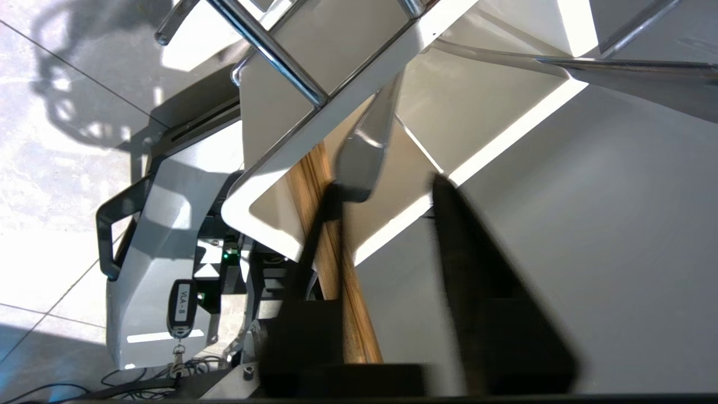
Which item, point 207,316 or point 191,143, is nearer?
point 191,143

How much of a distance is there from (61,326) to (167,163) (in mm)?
738

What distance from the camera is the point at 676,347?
1.275 feet

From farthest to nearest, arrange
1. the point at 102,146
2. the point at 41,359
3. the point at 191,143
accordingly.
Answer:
1. the point at 41,359
2. the point at 102,146
3. the point at 191,143

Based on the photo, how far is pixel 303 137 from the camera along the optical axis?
5.44 inches

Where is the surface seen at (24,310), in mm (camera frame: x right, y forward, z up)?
(-784, 850, -245)

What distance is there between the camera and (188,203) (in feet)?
1.731

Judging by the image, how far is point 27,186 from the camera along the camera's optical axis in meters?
0.686

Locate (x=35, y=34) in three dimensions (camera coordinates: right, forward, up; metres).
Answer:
(-0.502, 0.562, 0.269)

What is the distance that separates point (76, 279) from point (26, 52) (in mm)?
509

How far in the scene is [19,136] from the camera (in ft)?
2.077

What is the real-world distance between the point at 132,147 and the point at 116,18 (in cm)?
22.4

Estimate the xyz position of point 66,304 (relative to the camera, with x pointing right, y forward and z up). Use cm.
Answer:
(-70.7, 87.4, -23.8)

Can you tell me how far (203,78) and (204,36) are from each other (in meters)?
0.070

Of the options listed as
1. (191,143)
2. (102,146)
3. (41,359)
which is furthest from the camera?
(41,359)

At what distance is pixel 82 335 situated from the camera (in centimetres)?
94.5

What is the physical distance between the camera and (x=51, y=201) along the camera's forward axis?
2.339ft

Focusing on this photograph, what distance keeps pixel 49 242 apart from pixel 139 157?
0.292 meters

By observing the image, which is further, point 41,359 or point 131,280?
point 41,359

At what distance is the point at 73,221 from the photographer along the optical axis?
75.1 cm

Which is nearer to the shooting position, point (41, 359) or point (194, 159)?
point (194, 159)

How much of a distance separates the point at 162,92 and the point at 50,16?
0.583 feet

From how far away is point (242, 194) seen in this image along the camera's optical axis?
0.153 m
